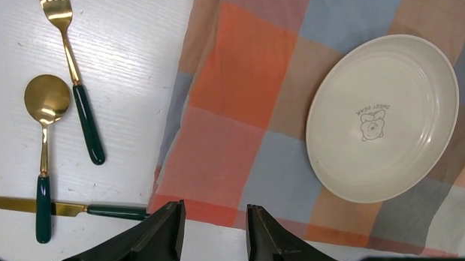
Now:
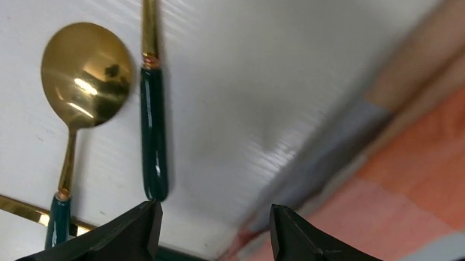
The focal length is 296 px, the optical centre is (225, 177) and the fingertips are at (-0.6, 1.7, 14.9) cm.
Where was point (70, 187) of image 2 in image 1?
[47, 169]
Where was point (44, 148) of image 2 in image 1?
[28, 151]
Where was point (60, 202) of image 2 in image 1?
[42, 178]
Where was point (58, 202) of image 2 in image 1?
[41, 179]
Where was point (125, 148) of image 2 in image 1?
[74, 137]
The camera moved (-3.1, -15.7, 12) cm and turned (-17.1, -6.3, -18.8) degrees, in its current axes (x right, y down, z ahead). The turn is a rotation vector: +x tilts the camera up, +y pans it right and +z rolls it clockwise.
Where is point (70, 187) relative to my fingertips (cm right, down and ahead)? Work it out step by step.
In image 1: (47, 169)
Lens distortion: small
Without the rotation = (47, 169) rotated by (17.1, 6.3, 18.8) degrees = (103, 27)
Shift in y = 27 - 187 = -160 px
Pixels from centre = 27 - 177 = -150 px
Depth = (focal length * move down - pixels from centre * move ahead) / shift = (296 * (-15.7) - (-150) * 12) / (-160) = (-4647.2 - (-1800)) / (-160) = -2847.2 / (-160) = 17.8 cm
Right of the camera = (x - centre x) * depth / focal length = (70 - 225) * 17.8 / 296 = -9.3 cm
Down from the camera = (y - centre y) * depth / focal length = (187 - 177) * 17.8 / 296 = 0.6 cm
From the fingertips = (right, down, depth) - fingertips = (-9.3, 0.6, 17.8) - (-0.6, 1.7, 14.9) = (-8.7, -1.1, 2.9) cm
Between the fingers? no
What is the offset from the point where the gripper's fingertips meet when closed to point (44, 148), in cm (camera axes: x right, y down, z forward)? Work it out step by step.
In image 1: (28, 151)
Lens distortion: small
Without the rotation = (28, 151) rotated by (17.1, 6.3, 18.8) degrees = (88, 1)
Shift in y = 1 - 148 = -147 px
Pixels from centre = 1 - 177 = -176 px
Depth = (focal length * move down - pixels from centre * move ahead) / shift = (296 * (-15.7) - (-176) * 12) / (-147) = (-4647.2 - (-2112)) / (-147) = -2535.2 / (-147) = 17.2 cm
Right of the camera = (x - centre x) * depth / focal length = (44 - 225) * 17.2 / 296 = -10.5 cm
Down from the camera = (y - centre y) * depth / focal length = (148 - 177) * 17.2 / 296 = -1.7 cm
From the fingertips = (right, down, depth) - fingertips = (-10.5, -1.7, 17.2) - (-0.6, 1.7, 14.9) = (-9.9, -3.4, 2.3) cm
Between the fingers? no
